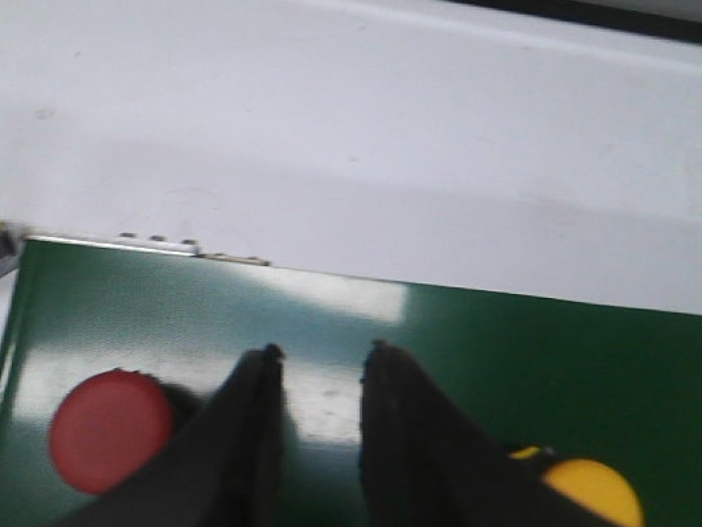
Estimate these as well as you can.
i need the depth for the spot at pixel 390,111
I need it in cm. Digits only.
39.8
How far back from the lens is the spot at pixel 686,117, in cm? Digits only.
42.8
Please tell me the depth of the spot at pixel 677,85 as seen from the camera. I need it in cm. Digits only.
43.2
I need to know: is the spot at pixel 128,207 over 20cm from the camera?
Yes.
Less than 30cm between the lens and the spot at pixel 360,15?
No.
